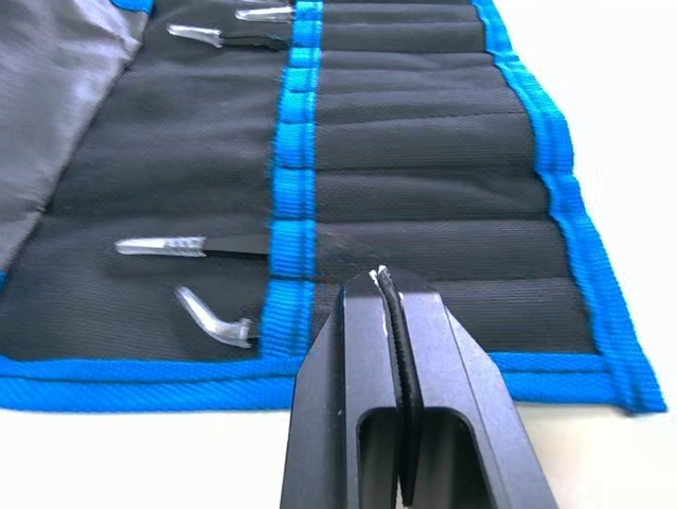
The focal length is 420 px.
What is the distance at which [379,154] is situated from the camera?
0.436ft

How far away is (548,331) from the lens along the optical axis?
10.2 cm

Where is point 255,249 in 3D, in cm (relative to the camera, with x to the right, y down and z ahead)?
(-2.4, -0.1, 11.9)

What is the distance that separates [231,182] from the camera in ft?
0.438

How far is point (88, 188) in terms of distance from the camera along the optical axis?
0.136 meters

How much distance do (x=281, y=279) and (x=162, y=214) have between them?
0.046 metres

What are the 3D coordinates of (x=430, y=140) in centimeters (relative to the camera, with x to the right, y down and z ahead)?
(3.0, -3.6, 13.3)

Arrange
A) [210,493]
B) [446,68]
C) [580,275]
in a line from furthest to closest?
[446,68] → [580,275] → [210,493]

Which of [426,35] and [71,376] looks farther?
[426,35]

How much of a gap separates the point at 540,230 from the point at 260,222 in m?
0.082

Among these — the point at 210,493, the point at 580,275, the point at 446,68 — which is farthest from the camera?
the point at 446,68

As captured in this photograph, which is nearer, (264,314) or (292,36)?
(264,314)

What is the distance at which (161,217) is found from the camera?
0.127 meters

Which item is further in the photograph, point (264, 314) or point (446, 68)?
point (446, 68)

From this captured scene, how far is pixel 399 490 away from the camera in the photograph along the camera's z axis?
0.065 m

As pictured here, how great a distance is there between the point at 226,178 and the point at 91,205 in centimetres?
4.4

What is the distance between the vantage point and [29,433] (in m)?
0.093

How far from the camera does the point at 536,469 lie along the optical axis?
0.052 m

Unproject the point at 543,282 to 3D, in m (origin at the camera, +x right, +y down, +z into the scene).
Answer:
(0.055, 0.008, 0.110)

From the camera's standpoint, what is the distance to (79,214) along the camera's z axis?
0.427ft

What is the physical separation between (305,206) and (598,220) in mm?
84

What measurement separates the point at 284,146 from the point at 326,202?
27mm

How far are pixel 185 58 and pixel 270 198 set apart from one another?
0.095 meters
